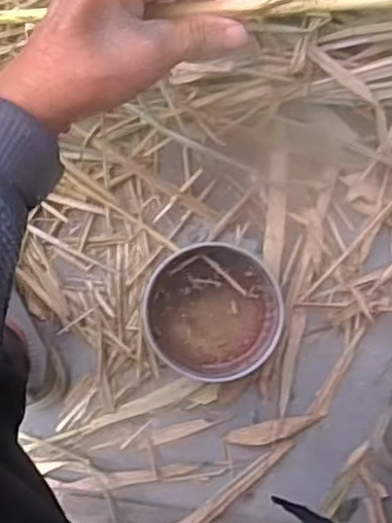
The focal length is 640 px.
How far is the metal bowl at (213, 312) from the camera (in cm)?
79.2
